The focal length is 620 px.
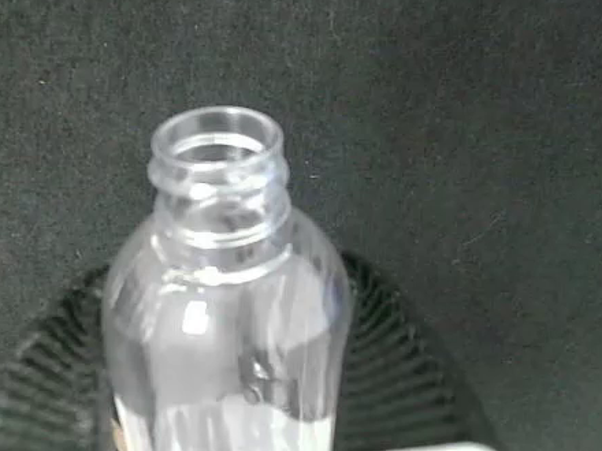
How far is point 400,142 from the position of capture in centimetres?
20.9

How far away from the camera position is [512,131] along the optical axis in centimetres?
21.2

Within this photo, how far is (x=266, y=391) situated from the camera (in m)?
0.11

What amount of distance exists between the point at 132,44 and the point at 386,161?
9.2cm

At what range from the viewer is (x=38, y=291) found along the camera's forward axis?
216 mm

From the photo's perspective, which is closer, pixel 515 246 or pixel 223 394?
pixel 223 394

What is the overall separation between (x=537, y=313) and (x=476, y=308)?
23 mm

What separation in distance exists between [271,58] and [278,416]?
0.12 meters

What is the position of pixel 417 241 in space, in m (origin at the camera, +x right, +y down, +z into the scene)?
(0.041, 0.005, 0.225)

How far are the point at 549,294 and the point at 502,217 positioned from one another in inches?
1.47

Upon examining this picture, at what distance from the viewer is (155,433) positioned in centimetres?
11.1

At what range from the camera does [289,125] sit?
0.663 feet

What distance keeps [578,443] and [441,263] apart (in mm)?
105

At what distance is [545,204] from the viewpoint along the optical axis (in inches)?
8.80

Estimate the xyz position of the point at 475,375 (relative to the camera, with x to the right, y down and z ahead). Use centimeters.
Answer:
(6.7, 5.8, 25.1)

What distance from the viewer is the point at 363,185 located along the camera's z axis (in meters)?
0.21

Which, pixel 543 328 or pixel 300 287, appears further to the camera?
pixel 543 328

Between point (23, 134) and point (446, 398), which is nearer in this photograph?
point (446, 398)

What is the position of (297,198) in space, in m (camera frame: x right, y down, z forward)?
(-0.001, -0.009, 0.213)

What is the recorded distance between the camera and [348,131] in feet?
0.68

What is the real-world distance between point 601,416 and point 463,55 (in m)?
0.16
